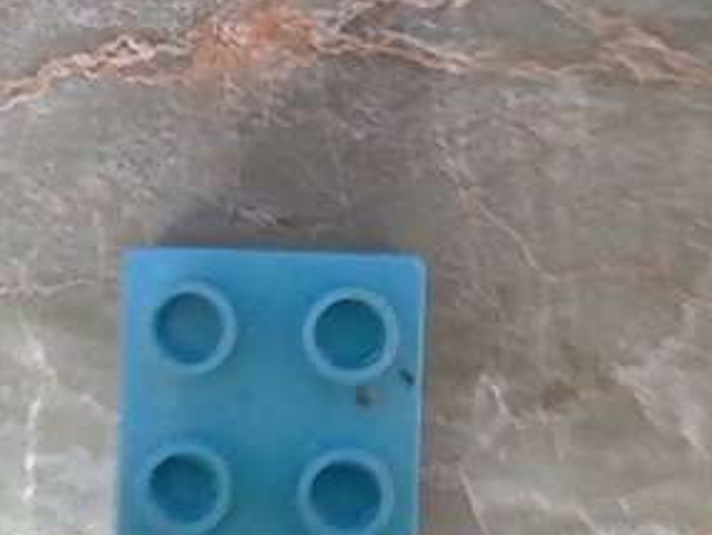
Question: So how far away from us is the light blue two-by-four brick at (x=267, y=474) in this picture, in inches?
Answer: It's 4.3 inches away.

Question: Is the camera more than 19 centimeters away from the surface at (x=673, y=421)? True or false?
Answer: false

